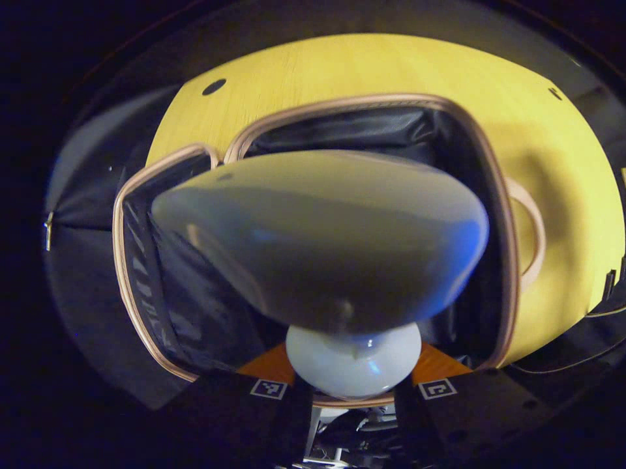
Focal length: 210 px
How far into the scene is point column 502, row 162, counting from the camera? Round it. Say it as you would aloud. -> seventeen centimetres
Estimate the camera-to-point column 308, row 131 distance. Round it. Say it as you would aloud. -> seventeen centimetres
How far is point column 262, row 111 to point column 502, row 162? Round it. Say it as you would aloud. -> thirty-four centimetres
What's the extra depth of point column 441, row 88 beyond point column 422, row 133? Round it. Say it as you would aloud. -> three centimetres
